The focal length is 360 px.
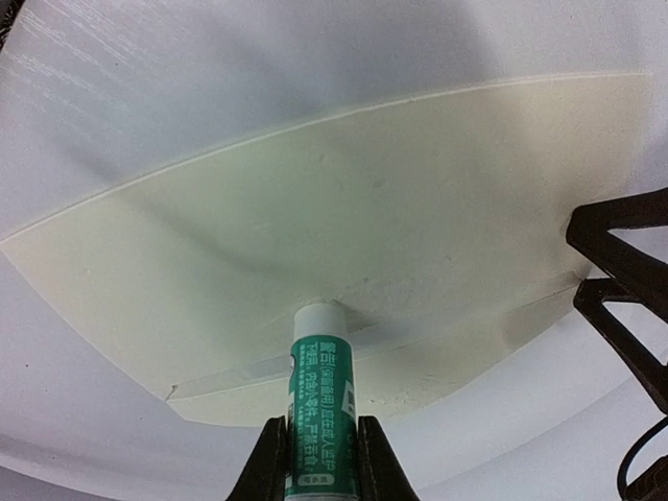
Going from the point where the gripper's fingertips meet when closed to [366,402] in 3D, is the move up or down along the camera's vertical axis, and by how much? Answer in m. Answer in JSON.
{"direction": "down", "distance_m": 0.033}

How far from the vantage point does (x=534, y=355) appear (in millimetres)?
201

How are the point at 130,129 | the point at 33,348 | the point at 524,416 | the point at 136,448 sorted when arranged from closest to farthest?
the point at 130,129 → the point at 33,348 → the point at 136,448 → the point at 524,416

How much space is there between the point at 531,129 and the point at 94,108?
0.371ft

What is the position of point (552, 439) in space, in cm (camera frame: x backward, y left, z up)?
(-48.8, -40.0, -33.3)

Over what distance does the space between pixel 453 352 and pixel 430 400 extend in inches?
2.41

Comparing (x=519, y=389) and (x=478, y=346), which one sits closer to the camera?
(x=478, y=346)

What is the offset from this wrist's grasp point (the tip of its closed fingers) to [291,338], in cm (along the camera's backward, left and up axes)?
(-3.9, 1.2, 1.9)

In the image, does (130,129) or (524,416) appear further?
(524,416)

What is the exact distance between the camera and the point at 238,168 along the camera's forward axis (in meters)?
0.083

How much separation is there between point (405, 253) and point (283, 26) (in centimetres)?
7.5

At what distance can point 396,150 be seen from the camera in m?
0.087

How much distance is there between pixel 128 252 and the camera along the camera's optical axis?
0.305 ft

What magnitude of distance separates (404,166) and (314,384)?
2.49 inches

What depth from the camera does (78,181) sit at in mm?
76

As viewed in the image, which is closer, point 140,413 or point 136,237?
point 136,237

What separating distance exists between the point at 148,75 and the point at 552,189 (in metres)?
0.122

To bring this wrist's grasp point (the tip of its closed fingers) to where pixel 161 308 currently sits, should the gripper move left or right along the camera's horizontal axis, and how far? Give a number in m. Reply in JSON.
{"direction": "left", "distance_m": 0.055}

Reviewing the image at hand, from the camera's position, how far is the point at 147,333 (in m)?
0.118

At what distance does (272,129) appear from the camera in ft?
0.257

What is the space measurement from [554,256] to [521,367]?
0.118 m

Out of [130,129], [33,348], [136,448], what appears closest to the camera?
[130,129]

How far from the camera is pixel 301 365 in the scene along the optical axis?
0.101m

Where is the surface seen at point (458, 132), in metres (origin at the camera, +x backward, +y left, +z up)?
(-0.085, -0.034, 0.031)

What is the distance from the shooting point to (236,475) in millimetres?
271

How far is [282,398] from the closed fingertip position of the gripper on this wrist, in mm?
80

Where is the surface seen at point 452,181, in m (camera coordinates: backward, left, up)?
(-0.096, -0.035, 0.020)
